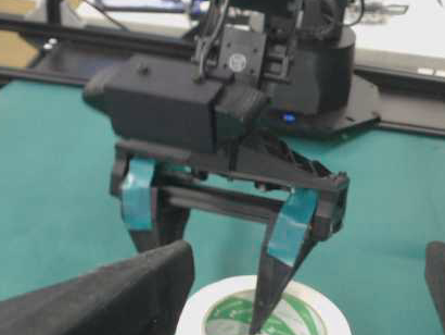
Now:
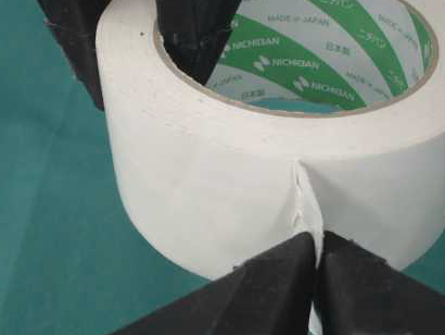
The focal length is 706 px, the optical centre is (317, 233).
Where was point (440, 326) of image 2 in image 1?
on the gripper
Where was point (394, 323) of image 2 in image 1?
on the gripper
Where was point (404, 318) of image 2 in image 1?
on the gripper
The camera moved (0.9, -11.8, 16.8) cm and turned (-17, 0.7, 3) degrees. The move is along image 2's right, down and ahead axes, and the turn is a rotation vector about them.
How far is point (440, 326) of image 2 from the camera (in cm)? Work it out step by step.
Same point in image 1: it moves with the camera, so can't triangulate
Estimated depth ≈ 9.4 cm
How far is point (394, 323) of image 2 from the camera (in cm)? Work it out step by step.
Same point in image 1: it moves with the camera, so can't triangulate
Estimated depth ≈ 9.8 cm
